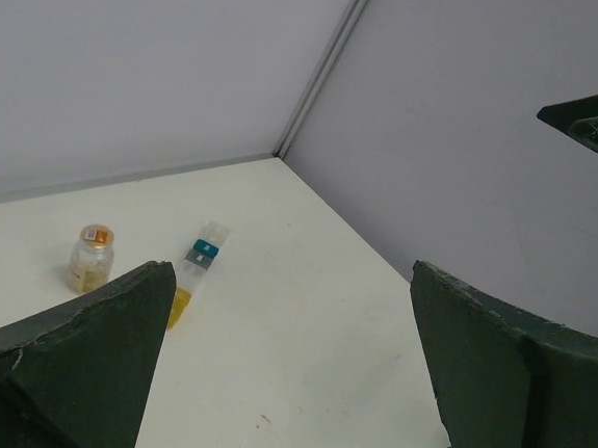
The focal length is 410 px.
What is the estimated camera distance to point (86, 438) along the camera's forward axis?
8.8cm

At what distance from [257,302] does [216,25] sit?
0.461 m

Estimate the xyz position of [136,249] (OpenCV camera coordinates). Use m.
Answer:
(-0.254, 0.041, 0.632)

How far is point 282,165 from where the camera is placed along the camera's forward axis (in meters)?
1.028

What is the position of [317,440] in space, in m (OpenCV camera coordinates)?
(0.025, 0.287, 0.542)

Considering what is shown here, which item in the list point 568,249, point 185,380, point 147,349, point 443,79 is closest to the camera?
point 147,349

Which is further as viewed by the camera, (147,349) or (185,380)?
(185,380)

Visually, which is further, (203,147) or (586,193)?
(203,147)

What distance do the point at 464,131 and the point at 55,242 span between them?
0.746 metres

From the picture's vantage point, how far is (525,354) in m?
0.075

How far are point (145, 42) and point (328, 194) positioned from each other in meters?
0.571

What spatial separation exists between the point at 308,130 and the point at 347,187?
17.8cm

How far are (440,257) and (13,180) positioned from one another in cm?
81.0

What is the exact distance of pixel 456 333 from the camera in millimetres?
107

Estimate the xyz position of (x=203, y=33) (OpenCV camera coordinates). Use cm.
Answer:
(-15.6, -31.0, 65.3)

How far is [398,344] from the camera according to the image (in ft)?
2.448

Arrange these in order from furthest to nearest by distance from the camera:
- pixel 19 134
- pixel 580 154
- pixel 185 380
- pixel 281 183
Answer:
pixel 281 183 > pixel 580 154 > pixel 19 134 > pixel 185 380

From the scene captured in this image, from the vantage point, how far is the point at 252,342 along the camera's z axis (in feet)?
1.990

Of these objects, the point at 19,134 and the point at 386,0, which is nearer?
the point at 19,134

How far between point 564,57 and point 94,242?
0.783 metres

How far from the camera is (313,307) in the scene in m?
0.715

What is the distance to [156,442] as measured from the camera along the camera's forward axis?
0.453 m

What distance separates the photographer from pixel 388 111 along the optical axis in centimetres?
89.0
